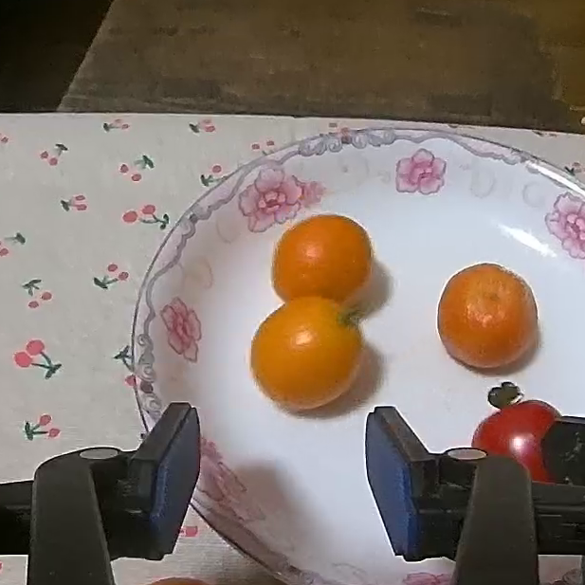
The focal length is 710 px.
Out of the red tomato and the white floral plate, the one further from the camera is the white floral plate.
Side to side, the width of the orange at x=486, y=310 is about 3.4 cm.
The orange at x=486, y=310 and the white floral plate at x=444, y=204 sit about 6.6 cm from each other.
